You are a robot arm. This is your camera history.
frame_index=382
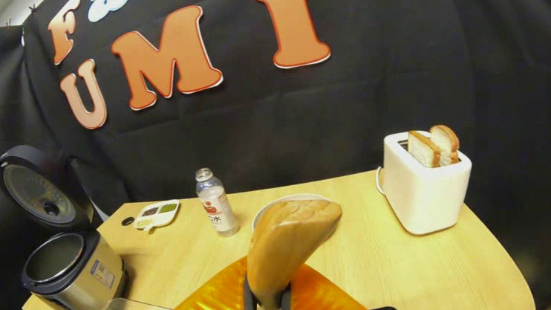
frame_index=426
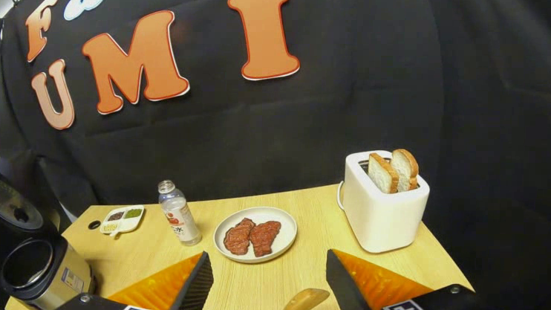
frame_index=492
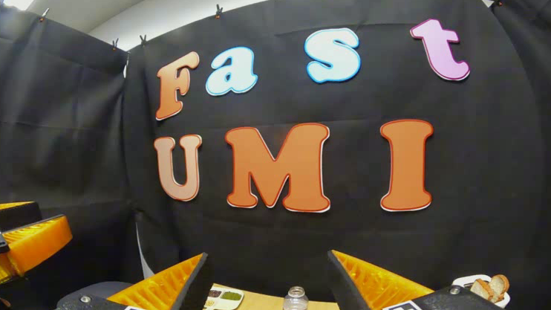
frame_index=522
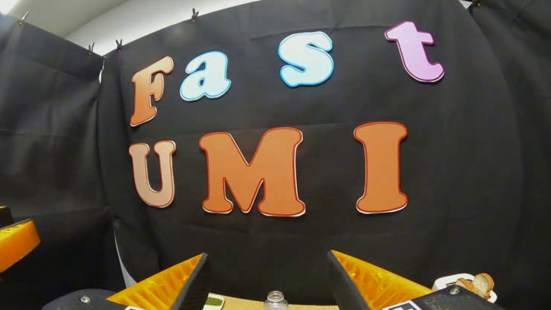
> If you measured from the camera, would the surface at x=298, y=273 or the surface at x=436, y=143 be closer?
the surface at x=436, y=143
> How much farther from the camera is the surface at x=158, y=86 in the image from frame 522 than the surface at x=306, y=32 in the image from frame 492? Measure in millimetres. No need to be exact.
135mm
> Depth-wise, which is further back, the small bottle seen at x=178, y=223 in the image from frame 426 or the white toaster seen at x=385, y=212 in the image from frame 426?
the small bottle
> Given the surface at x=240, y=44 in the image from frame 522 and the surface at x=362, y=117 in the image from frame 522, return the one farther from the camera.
the surface at x=240, y=44 in the image from frame 522
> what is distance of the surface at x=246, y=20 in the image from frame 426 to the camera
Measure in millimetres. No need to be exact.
543mm
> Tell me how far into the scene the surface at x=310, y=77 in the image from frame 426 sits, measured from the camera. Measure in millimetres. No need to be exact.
618mm
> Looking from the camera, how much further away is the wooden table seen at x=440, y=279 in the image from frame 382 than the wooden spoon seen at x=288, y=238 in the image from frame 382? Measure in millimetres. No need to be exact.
181mm
